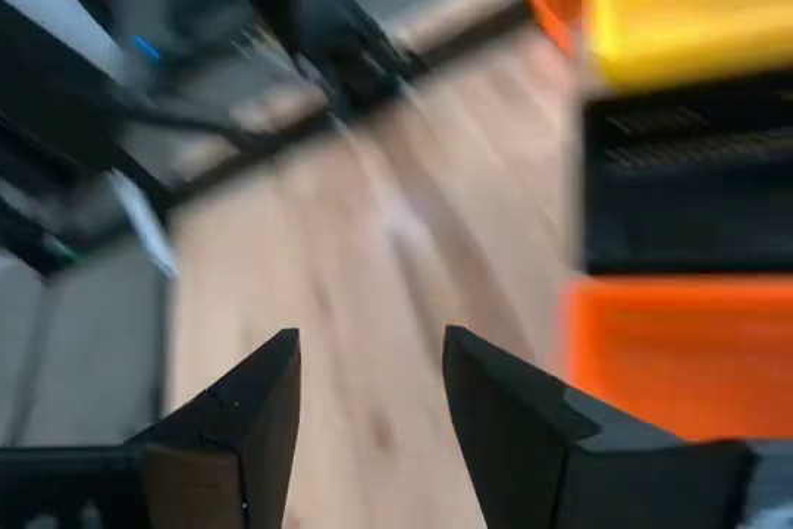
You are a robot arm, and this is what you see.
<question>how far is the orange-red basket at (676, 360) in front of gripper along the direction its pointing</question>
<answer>Approx. 4 in.</answer>
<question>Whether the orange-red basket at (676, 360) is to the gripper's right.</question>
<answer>Yes.</answer>
